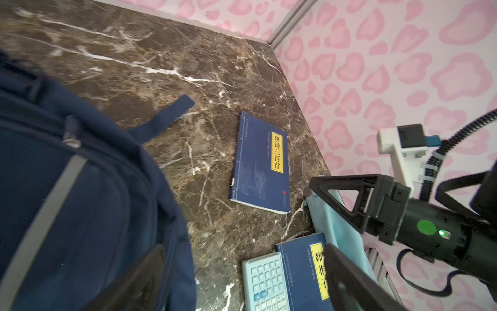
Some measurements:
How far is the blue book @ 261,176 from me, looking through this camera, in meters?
About 0.353 m

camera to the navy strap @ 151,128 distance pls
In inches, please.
About 10.4 in

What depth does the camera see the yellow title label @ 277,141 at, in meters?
About 0.413 m

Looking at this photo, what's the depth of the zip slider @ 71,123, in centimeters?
About 17.2 cm

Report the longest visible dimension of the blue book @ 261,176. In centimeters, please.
About 18.8 cm

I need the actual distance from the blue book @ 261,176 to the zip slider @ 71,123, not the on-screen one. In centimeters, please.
About 28.5 cm

